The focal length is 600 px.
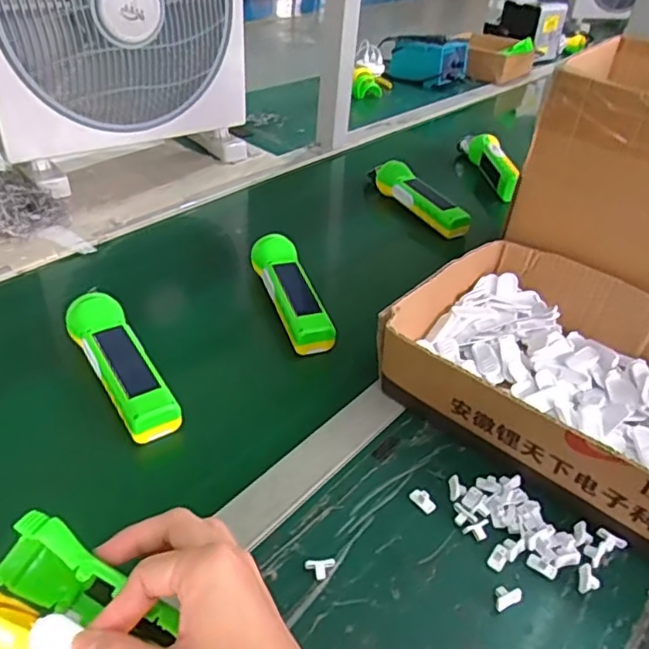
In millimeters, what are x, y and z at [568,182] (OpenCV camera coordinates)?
(245, -142, 606)

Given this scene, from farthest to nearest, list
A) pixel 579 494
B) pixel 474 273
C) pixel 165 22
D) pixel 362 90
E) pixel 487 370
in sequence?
pixel 362 90, pixel 165 22, pixel 474 273, pixel 487 370, pixel 579 494

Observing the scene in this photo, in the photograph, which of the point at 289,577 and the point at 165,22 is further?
the point at 165,22

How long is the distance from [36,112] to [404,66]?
0.894 m

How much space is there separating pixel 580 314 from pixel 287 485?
1.190 feet

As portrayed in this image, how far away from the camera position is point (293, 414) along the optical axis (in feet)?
3.640

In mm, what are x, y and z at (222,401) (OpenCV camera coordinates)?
(-184, 139, 1092)

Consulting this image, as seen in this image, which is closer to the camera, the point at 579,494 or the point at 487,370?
the point at 579,494

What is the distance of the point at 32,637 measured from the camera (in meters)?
0.289

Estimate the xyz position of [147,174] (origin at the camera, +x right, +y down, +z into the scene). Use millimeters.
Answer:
(-266, -226, 909)

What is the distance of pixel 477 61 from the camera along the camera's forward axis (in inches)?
61.30

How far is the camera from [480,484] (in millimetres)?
484

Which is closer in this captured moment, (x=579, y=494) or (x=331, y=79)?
(x=579, y=494)

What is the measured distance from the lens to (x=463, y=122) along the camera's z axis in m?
1.431

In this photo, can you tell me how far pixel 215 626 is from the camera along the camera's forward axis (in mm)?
263

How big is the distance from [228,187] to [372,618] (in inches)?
26.86

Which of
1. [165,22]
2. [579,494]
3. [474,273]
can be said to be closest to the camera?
[579,494]

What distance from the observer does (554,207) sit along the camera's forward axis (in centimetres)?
63.4

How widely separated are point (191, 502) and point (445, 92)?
1053 millimetres

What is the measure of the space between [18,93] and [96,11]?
14.2 centimetres

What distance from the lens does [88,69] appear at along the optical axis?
2.610ft

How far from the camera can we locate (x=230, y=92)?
0.934 metres

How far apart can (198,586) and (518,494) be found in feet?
0.952
